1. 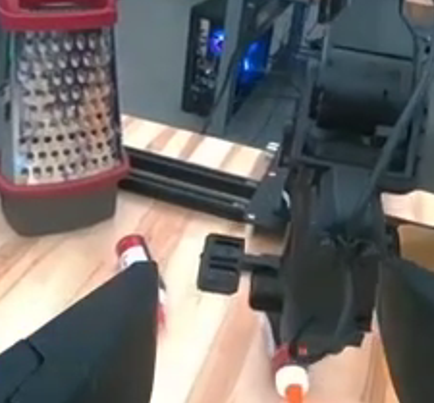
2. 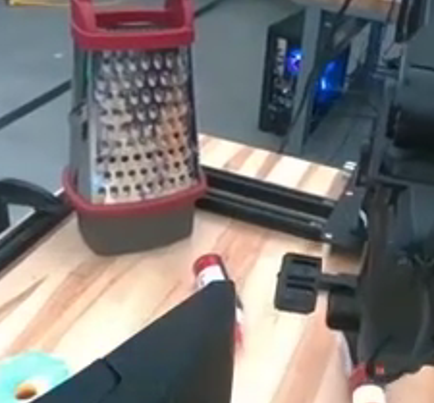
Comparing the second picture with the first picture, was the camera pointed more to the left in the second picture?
Yes
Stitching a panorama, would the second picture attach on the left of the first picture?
Yes
